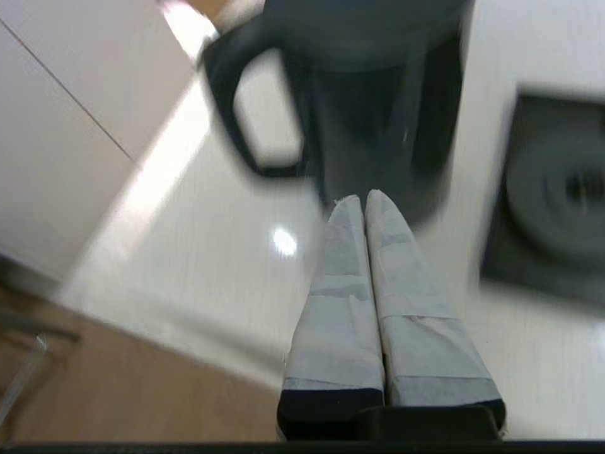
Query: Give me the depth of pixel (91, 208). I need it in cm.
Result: Roughly 161.8 cm.
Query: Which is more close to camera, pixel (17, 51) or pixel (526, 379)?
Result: Pixel (526, 379).
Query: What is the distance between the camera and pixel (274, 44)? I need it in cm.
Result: Roughly 27.0 cm.
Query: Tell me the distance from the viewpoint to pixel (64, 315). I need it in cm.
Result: Roughly 151.9 cm.
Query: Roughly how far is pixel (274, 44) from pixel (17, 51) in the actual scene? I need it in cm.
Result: Roughly 132.8 cm.
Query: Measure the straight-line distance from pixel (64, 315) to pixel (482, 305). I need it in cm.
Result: Roughly 157.1 cm.
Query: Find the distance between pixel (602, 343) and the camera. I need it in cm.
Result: Roughly 32.3 cm.
